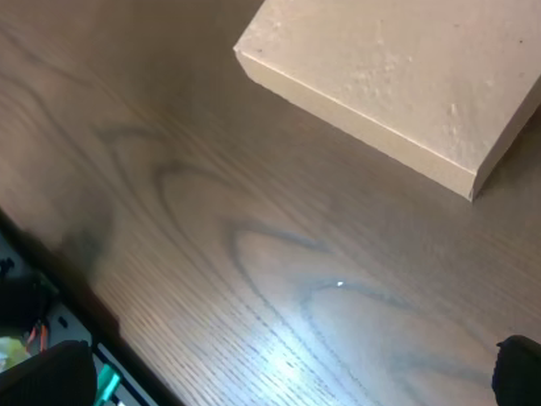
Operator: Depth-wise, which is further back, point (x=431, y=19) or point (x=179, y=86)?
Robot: point (x=179, y=86)
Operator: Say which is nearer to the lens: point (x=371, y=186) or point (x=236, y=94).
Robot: point (x=371, y=186)
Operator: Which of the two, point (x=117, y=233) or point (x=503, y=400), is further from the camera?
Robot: point (x=117, y=233)
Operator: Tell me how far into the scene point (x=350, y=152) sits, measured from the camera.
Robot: 38.5 cm
